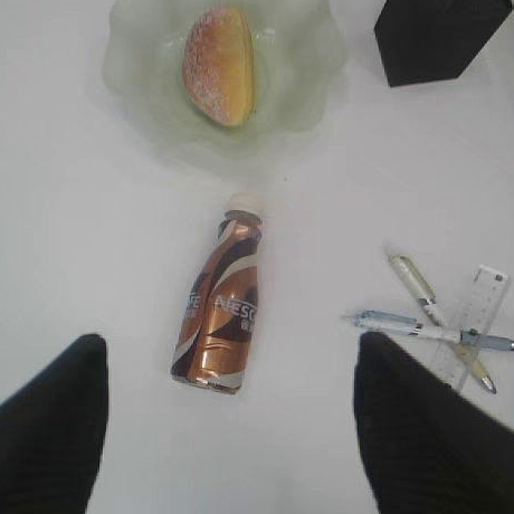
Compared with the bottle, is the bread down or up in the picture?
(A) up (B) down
A

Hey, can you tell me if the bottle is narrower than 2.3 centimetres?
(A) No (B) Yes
A

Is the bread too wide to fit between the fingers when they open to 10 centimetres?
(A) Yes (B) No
B

